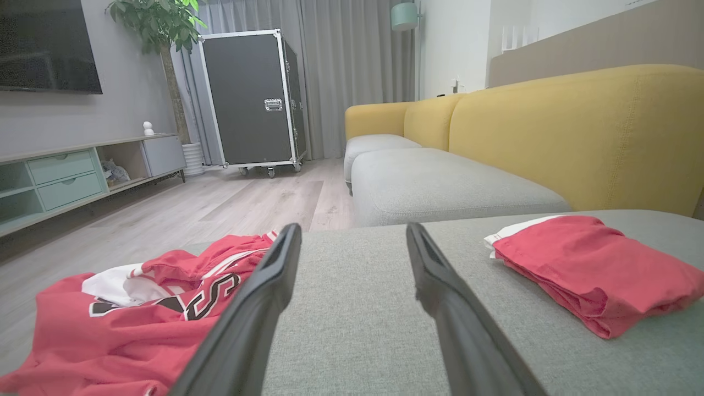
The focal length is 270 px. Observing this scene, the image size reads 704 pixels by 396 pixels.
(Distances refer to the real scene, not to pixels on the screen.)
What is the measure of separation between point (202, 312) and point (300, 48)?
374.8cm

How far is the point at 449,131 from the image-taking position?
1681 mm

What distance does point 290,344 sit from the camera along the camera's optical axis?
0.247m

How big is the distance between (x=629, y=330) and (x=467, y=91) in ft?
7.053

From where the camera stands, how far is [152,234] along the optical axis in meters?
1.491

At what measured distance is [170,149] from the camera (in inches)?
97.68

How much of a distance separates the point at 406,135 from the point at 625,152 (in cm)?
215.4

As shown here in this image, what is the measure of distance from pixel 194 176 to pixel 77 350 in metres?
3.181

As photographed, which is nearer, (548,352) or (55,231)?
(548,352)

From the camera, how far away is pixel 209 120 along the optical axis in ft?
11.281

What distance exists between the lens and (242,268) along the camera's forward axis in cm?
29.9

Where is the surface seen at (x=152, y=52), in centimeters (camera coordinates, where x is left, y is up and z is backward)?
(208.9, 165.4, -272.1)

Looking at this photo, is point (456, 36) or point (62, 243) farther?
point (456, 36)

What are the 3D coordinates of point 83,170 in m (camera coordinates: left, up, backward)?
(1.696, 0.252, -1.626)

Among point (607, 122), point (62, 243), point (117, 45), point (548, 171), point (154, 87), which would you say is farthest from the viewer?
point (154, 87)

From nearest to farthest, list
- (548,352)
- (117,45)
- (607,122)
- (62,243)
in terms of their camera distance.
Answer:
(548,352) → (607,122) → (62,243) → (117,45)

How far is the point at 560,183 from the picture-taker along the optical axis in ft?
2.610

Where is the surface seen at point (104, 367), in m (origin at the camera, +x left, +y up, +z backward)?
(0.202, -0.129, -0.208)

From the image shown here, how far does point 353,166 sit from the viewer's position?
5.071 ft

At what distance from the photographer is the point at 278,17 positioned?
3.202 m

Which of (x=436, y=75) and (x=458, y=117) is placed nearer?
(x=458, y=117)

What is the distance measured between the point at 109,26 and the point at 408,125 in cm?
278.0

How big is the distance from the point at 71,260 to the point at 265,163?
1.648 meters
